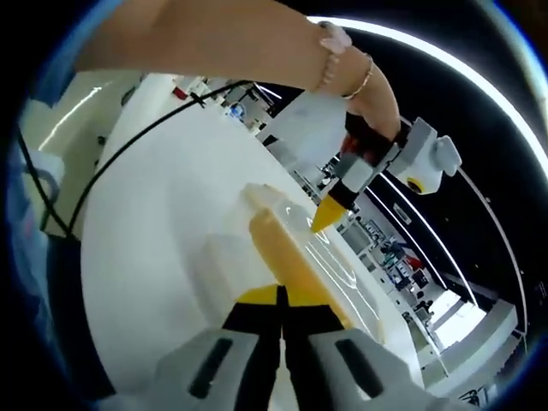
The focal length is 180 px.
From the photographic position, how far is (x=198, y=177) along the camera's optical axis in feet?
1.09

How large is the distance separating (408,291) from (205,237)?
412.4 cm

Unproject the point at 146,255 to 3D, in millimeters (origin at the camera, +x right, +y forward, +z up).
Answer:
(-137, 138, -48)

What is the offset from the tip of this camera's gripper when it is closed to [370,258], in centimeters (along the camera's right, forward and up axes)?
(123.2, 218.3, -66.4)

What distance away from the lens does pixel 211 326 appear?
138mm

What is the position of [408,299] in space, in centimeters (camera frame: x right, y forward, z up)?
(271.8, 284.6, -198.2)

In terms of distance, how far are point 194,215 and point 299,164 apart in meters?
3.28

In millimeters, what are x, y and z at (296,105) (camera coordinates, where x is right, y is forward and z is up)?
(274, 3355, 2152)

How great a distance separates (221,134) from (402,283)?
11.148 feet

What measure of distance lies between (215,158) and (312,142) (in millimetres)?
2942

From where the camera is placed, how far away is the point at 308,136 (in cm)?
305.8

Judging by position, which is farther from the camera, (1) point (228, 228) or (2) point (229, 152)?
(2) point (229, 152)

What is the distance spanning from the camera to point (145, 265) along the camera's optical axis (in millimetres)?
129

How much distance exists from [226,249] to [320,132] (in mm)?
3237

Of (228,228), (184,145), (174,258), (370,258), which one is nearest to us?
(174,258)

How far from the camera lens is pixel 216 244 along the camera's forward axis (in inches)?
9.54

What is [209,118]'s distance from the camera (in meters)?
0.82

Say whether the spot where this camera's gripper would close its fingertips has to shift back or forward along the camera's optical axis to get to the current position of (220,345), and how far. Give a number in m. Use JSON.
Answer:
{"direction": "back", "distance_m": 0.080}

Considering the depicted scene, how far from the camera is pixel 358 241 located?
2266 millimetres

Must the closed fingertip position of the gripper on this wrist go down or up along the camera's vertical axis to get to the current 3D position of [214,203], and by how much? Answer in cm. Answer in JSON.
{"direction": "up", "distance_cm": 6.4}

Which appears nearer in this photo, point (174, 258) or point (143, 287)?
point (143, 287)

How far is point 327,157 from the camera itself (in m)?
3.73

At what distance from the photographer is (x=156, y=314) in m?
0.10

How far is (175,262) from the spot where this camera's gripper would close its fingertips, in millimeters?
133

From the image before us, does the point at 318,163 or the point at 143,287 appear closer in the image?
the point at 143,287

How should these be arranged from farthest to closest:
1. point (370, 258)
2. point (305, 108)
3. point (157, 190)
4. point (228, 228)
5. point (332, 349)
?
point (305, 108)
point (370, 258)
point (228, 228)
point (157, 190)
point (332, 349)

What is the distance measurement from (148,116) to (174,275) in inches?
16.20
